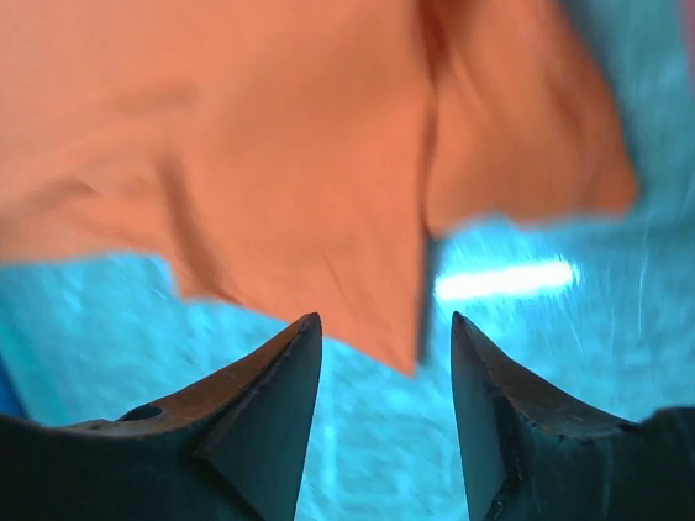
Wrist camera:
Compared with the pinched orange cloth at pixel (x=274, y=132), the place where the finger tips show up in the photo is lower.
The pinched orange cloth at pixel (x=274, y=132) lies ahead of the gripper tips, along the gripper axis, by 0.114 meters.
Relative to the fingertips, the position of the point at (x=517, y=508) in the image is lower.
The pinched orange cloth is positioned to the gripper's left.
